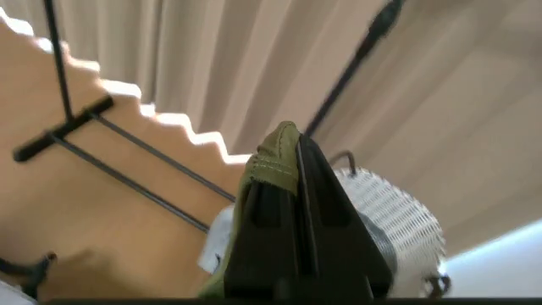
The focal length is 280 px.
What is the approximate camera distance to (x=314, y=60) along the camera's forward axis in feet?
2.51

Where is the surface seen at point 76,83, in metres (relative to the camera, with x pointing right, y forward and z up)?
(-0.761, 1.060, 0.277)

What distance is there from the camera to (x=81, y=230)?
2.559 feet

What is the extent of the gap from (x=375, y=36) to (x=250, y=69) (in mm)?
491

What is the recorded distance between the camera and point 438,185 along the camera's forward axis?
96.1cm

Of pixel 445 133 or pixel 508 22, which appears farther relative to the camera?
pixel 445 133

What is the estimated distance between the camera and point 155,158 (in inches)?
39.20

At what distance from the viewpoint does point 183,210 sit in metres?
0.92

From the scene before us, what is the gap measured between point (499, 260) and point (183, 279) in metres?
0.94

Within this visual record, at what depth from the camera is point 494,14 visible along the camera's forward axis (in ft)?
1.95

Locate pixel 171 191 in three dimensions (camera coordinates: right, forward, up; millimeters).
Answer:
(-341, 940, -129)

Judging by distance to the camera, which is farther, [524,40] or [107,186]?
[107,186]

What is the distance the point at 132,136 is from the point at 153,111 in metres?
0.16

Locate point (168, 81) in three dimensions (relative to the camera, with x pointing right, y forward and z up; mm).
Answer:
(-375, 1006, 266)

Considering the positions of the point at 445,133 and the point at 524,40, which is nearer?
the point at 524,40

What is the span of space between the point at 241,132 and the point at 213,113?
12.7 cm

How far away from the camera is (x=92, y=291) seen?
706 millimetres

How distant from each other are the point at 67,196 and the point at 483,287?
4.244ft

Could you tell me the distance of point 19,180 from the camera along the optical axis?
31.53 inches

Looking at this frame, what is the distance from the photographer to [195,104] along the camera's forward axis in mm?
1048

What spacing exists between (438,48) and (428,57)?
26 millimetres
